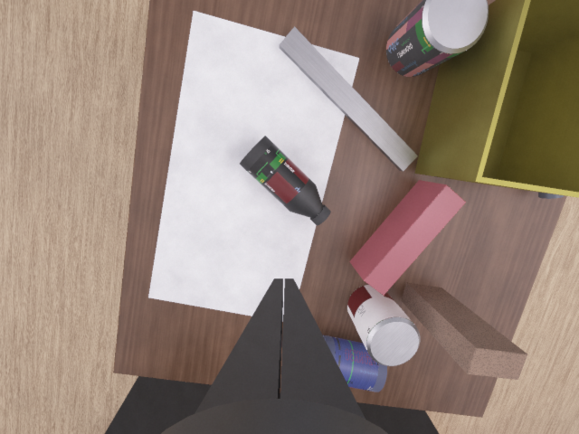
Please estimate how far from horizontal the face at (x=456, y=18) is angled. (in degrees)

about 0 deg

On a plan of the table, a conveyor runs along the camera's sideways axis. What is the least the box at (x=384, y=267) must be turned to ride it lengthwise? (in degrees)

about 52 deg

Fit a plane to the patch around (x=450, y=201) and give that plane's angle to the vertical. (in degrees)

about 90 deg

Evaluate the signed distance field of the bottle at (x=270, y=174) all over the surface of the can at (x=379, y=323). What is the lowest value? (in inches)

about 5.4 inches

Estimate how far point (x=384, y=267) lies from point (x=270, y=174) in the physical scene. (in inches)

about 7.9 inches

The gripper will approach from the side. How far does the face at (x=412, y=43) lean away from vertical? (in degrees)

about 0 deg

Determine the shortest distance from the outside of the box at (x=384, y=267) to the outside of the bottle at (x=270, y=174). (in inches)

about 3.4 inches

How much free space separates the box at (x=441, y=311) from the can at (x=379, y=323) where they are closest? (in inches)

about 0.8 inches

